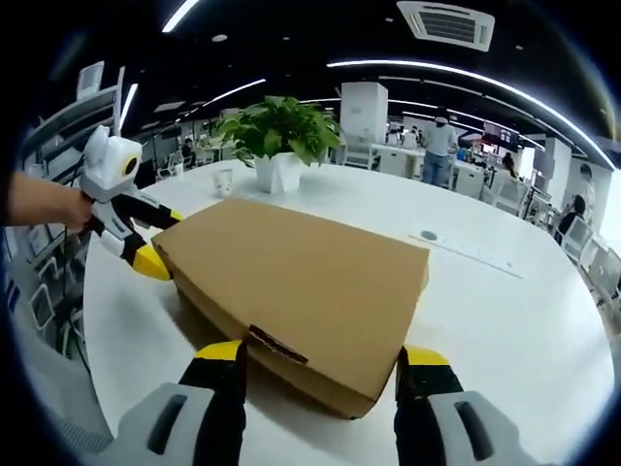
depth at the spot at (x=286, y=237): 18.3cm
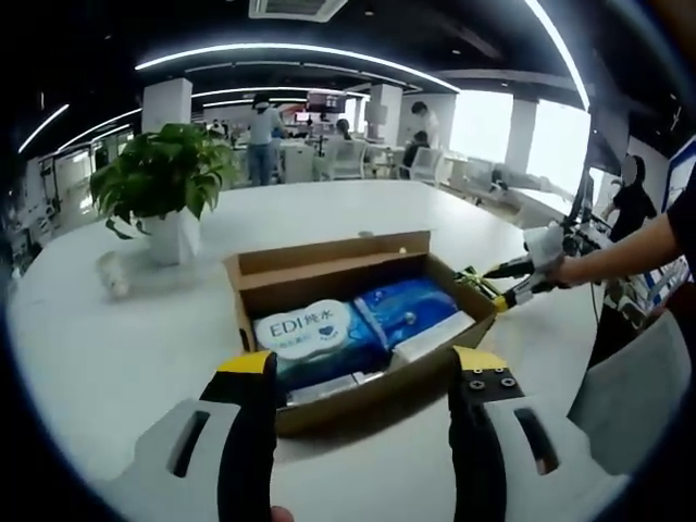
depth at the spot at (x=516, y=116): 348.9cm
